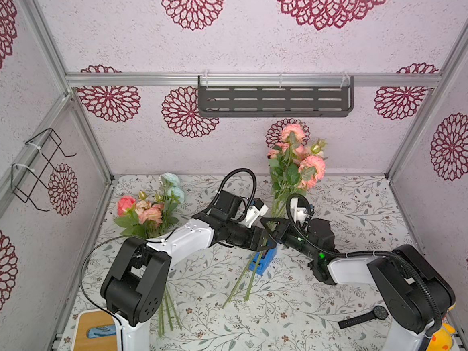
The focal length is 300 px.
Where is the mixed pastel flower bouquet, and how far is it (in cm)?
(152, 214), 100.9 cm
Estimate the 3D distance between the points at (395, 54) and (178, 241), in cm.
86.2
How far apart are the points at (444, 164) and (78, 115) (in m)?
1.24
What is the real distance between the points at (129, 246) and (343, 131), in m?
0.91
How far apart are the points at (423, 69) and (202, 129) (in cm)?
75.4
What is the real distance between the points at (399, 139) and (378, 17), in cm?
48.0
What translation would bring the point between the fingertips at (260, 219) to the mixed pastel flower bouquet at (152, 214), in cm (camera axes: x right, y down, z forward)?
-35.7, -1.2, 10.3
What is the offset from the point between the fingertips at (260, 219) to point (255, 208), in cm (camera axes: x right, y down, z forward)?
-1.9, -3.5, -6.2
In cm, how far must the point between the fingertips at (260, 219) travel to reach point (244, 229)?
10.3
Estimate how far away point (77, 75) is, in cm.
94.1
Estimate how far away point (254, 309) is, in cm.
88.7
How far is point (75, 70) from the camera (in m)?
0.94
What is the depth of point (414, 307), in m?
0.49
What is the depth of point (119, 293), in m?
0.52
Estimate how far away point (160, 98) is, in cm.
101.6
